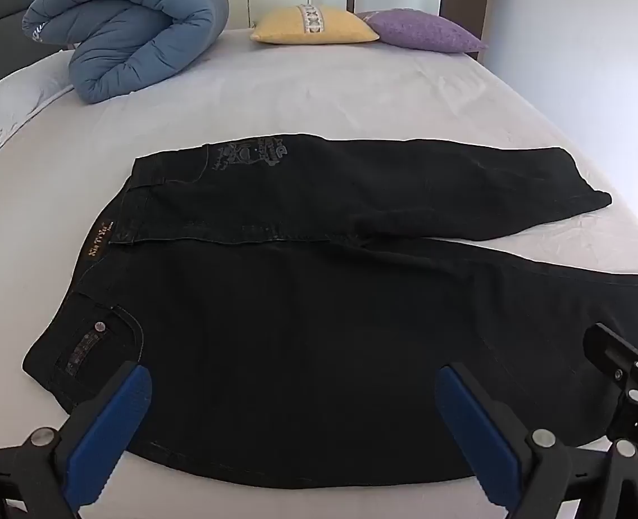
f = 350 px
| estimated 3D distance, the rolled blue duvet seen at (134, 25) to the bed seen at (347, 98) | 68 cm |
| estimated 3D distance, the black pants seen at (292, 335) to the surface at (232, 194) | 21 cm |
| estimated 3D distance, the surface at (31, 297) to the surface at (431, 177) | 54 cm |
